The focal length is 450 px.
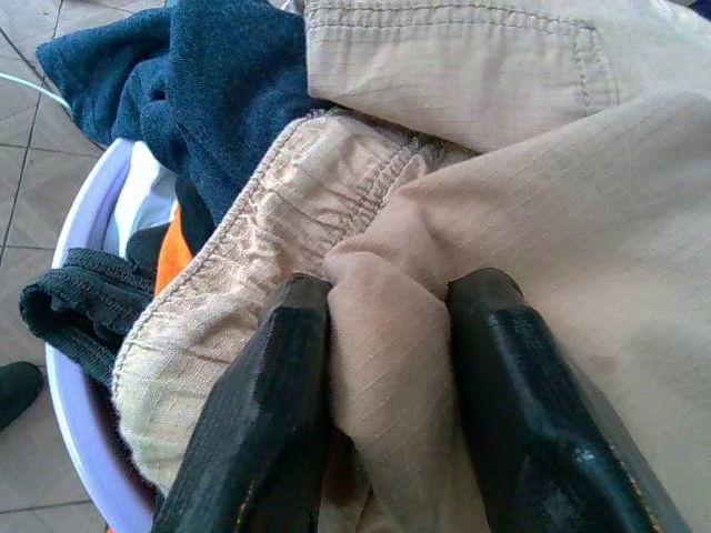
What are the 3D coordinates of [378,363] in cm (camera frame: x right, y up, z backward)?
(0.4, -1.5, -6.7)

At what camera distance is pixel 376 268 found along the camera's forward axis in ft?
0.272

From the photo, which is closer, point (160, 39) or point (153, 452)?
point (153, 452)

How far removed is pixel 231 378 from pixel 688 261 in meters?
0.097

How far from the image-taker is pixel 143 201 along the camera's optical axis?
187 millimetres

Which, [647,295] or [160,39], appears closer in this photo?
[647,295]

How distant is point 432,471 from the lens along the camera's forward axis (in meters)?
0.069

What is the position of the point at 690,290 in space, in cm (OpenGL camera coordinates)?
(7.2, -0.7, -9.5)

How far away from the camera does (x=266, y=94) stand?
0.397 feet

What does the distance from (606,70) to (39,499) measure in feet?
2.554

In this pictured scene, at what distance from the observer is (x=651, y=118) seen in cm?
9.9

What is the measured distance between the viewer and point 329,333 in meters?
0.072

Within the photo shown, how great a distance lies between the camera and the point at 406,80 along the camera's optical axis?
10.6cm

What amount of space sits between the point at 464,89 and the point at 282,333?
76mm

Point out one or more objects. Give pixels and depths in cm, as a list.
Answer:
- tan garment [534, 190]: 9.9 cm

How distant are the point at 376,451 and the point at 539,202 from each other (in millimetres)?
65

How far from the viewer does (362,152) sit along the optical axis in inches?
4.37

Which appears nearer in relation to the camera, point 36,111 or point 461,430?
point 461,430
